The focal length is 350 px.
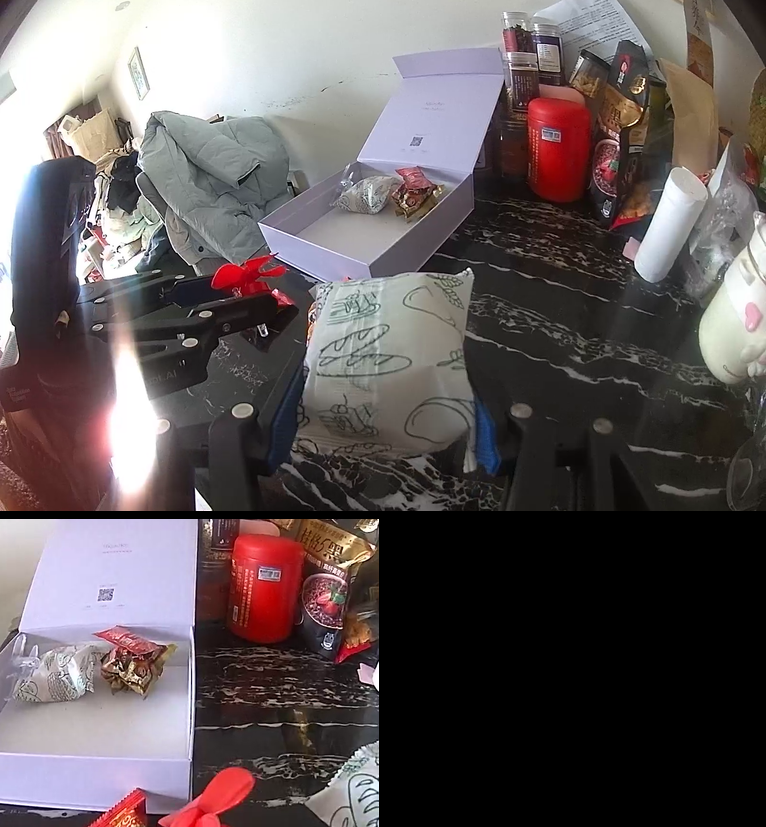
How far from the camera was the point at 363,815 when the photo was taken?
0.11m

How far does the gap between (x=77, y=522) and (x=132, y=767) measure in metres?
0.42

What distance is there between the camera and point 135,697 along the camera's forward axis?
1.257 feet

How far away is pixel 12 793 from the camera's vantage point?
9.74 inches

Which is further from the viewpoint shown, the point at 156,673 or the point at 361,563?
the point at 361,563

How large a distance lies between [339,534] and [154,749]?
1.276 feet

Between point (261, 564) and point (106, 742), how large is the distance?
0.997ft

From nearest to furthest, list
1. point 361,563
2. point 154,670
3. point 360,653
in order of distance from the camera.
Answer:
point 154,670
point 361,563
point 360,653

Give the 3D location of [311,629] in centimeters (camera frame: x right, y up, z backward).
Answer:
(18.0, 7.0, -49.9)

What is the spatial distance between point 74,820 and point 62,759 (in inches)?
2.31

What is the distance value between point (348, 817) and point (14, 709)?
359 millimetres

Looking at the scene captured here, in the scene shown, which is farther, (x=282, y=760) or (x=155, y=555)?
(x=155, y=555)

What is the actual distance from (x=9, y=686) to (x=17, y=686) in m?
0.03

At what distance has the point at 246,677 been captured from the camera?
0.43 metres

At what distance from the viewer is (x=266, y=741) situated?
332 millimetres

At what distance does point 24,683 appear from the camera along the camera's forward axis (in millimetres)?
348

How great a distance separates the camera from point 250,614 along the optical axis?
0.49 meters

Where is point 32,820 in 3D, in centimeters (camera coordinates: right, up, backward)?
(-12.8, -11.3, -24.2)

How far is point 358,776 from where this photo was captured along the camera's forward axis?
0.394ft

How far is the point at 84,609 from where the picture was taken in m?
0.42

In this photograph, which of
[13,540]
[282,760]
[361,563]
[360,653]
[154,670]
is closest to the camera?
[282,760]

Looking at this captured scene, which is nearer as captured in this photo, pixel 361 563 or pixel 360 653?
pixel 361 563

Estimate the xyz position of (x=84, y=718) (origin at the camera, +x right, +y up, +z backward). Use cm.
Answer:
(-10.8, -4.5, -34.9)
